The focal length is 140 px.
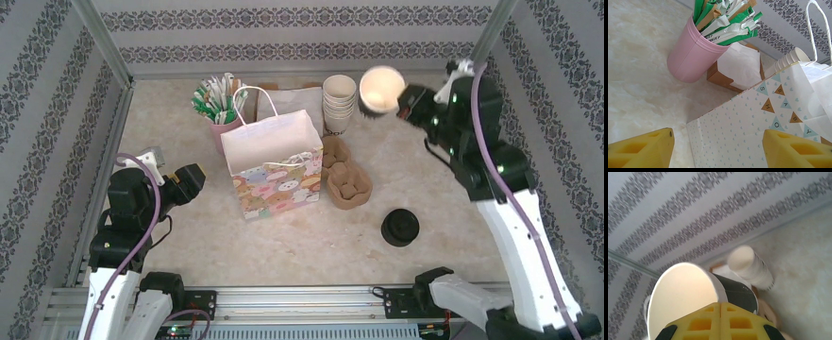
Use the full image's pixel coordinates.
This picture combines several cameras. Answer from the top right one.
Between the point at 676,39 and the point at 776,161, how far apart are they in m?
0.423

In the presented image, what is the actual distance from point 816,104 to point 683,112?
0.903 ft

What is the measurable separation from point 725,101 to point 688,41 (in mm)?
217

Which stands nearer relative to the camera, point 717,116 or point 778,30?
point 717,116

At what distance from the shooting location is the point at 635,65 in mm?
316

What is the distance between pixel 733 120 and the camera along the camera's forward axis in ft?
0.669

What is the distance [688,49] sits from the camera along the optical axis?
11.19 inches

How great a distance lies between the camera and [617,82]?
280mm

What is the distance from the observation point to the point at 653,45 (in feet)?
1.211

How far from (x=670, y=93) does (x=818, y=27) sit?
0.732 meters

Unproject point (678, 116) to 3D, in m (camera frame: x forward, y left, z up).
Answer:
(0.322, 0.092, -0.073)

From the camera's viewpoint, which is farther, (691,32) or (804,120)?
(691,32)

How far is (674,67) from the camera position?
1.121 ft

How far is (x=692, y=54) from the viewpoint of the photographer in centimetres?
28.9

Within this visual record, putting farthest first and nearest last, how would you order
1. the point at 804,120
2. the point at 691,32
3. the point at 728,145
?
1. the point at 691,32
2. the point at 728,145
3. the point at 804,120

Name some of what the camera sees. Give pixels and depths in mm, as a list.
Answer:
- bag (755, 119): 174 mm
- brown napkin box (737, 70): 454 mm

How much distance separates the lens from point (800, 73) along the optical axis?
135 mm

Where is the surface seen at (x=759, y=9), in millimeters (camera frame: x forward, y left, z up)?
(572, -173, 317)
